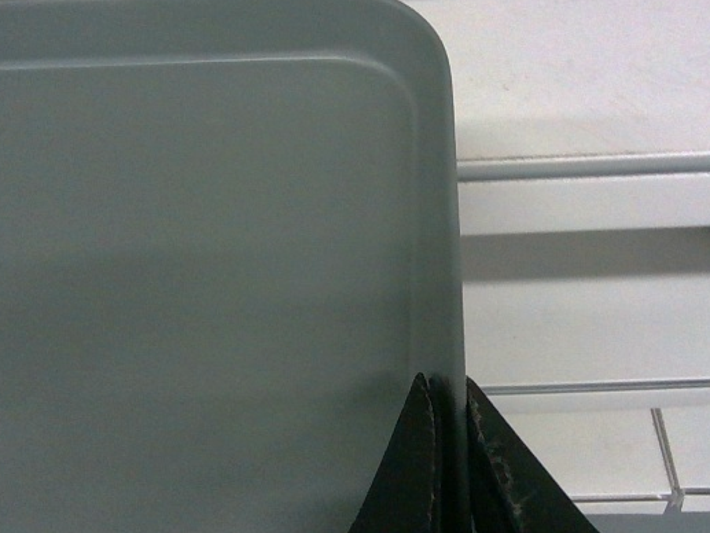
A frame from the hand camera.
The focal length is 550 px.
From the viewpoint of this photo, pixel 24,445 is 10.7cm away.
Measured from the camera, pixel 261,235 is 12.7cm away.
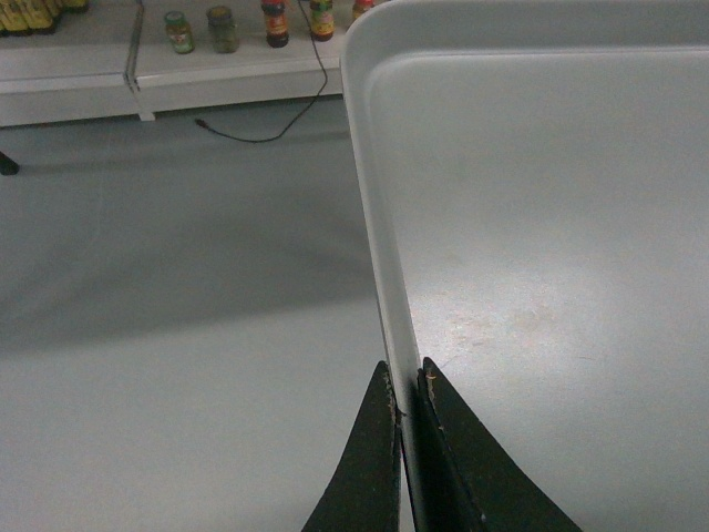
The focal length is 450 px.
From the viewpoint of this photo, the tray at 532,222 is 12.5cm away.
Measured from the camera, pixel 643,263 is 11.8cm away.
